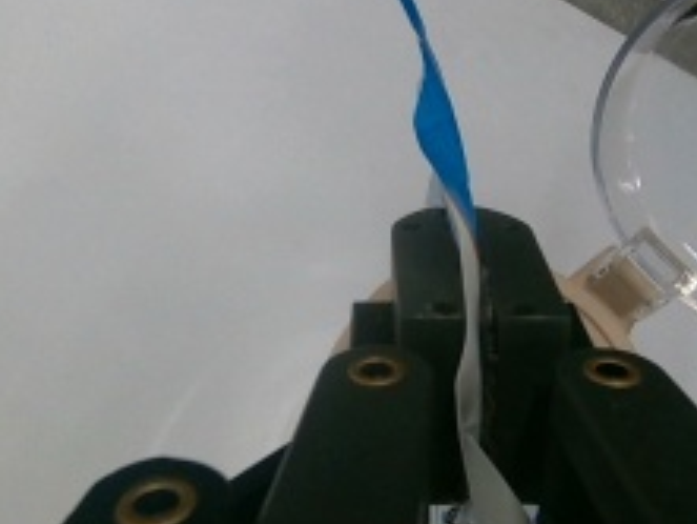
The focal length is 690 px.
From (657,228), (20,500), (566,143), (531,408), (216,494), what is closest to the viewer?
(216,494)

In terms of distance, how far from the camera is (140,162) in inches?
10.27

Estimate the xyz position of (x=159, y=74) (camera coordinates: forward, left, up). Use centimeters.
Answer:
(27.9, 7.4, 7.4)

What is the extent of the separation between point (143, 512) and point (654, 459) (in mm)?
48

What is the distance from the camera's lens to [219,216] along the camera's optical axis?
0.848ft

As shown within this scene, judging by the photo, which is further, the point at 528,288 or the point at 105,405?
the point at 105,405

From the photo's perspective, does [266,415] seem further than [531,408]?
Yes

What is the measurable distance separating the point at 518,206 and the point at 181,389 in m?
0.157

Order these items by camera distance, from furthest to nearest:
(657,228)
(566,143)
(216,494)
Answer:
(566,143)
(657,228)
(216,494)

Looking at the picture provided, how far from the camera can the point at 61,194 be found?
0.818 ft

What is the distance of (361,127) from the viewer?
0.289 metres

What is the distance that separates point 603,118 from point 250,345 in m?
0.144

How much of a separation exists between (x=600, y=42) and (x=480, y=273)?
0.286 meters

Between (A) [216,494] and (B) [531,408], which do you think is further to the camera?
(B) [531,408]

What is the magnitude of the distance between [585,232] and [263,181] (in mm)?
140

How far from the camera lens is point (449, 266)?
0.106 meters

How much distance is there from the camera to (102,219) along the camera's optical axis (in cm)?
24.9

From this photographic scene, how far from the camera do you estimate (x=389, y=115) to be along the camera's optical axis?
0.295 metres

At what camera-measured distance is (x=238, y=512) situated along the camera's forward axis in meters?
0.064

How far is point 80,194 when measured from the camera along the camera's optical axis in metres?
0.251

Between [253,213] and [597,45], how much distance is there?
20.4cm

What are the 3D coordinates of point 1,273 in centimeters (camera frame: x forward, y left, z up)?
(23.4, 11.3, -0.4)

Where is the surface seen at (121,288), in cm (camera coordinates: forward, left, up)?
(23.9, 7.7, -0.9)
